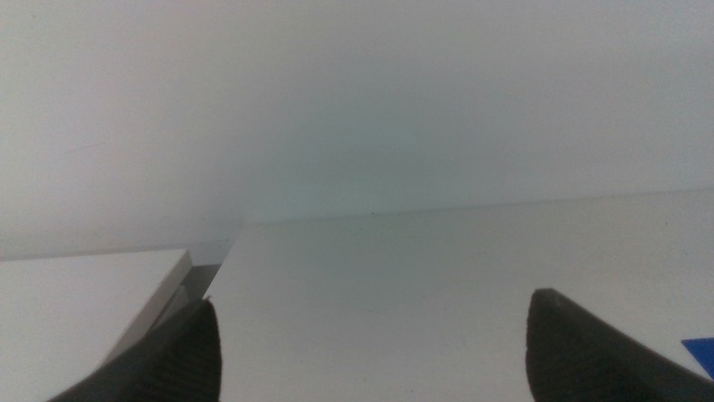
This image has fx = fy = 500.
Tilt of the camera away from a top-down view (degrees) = 68
